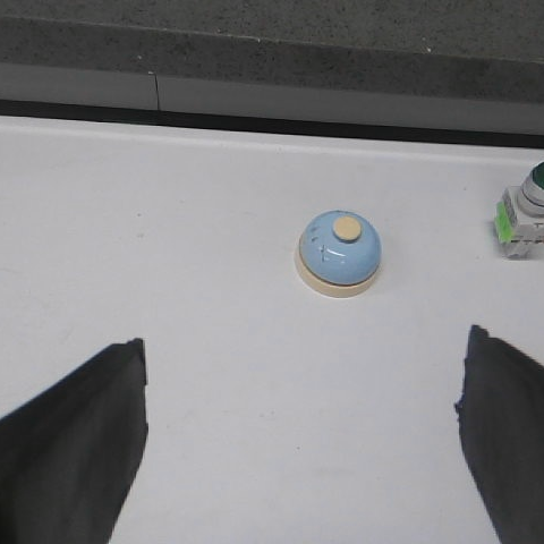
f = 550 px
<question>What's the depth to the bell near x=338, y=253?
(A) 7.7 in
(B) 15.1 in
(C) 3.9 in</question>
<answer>(B)</answer>
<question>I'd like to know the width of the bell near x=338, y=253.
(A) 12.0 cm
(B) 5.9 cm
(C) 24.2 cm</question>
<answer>(B)</answer>
